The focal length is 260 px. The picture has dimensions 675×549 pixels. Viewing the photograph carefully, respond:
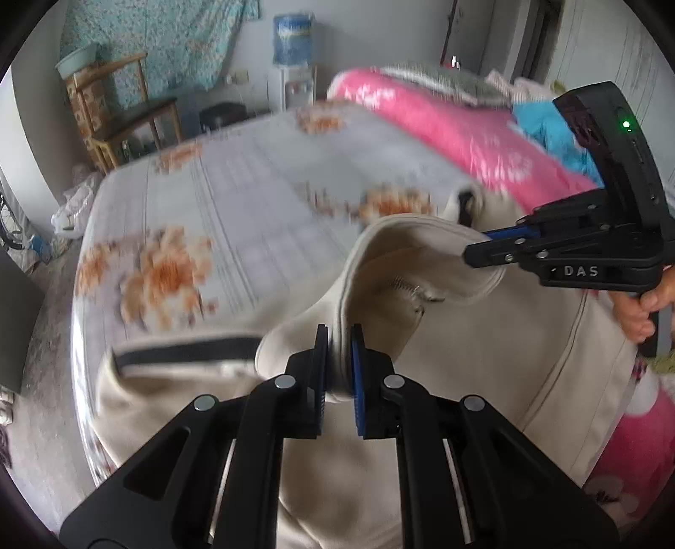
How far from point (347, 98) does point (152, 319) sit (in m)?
0.582

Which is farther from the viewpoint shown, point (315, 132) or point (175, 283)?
point (315, 132)

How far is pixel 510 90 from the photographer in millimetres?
645

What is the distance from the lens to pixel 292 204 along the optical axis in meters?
0.295

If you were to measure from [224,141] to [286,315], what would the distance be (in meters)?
0.370

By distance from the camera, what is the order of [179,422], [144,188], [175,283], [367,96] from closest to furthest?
[179,422] < [175,283] < [144,188] < [367,96]

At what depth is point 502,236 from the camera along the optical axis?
15.6 centimetres

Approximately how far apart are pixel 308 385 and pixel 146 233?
11.88 inches

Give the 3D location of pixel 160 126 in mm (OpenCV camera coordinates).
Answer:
(-1046, -862, 1078)

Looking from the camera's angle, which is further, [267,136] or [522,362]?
[267,136]

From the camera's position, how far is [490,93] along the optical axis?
61.3cm

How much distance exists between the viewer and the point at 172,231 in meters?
0.262

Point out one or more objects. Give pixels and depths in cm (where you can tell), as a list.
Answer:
- pink quilt (456,126): 40.5 cm
- large beige jacket (486,338): 19.4 cm
- wooden chair (126,113)
- water dispenser (293,54)

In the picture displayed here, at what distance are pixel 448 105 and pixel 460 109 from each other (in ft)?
0.113

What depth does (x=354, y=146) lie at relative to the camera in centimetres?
38.4

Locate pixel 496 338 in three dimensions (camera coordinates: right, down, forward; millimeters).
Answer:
(139, 56, 193)

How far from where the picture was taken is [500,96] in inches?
25.02

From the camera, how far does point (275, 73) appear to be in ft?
4.217
